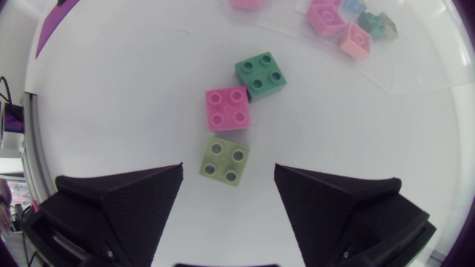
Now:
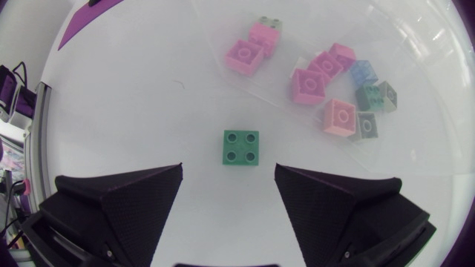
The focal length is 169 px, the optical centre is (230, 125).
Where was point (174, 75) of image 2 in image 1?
[173, 25]
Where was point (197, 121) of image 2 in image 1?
[213, 61]
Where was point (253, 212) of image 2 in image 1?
[299, 147]
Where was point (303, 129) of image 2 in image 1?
[323, 53]
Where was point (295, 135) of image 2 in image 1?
[318, 59]
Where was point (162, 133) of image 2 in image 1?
[175, 84]
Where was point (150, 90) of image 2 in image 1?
[149, 46]
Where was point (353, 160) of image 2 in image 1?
[374, 82]
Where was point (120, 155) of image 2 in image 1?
[129, 126]
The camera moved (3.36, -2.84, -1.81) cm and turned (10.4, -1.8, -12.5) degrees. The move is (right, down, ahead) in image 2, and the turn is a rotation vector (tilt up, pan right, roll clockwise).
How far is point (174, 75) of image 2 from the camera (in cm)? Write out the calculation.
Match in image 1: (173, 25)
Lens distortion: too large to triangulate
Depth ≈ 19.1 cm
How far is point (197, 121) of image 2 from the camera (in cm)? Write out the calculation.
Match in image 1: (213, 61)
Lens distortion: small
Corrected for the turn = (213, 61) rotated by (-10.4, 1.8, 12.5) degrees = (229, 93)
Disparity in x = 229 - 197 = 32 px
Pixels from centre = 229 - 230 = -1 px
Depth = (focal length · move right - pixels from centre · move ahead) / disparity = (169 · 3.36 - (-1) · (-1.81)) / 32 = (567.84 - 1.81) / 32 = 566.03 / 32 = 17.7 cm
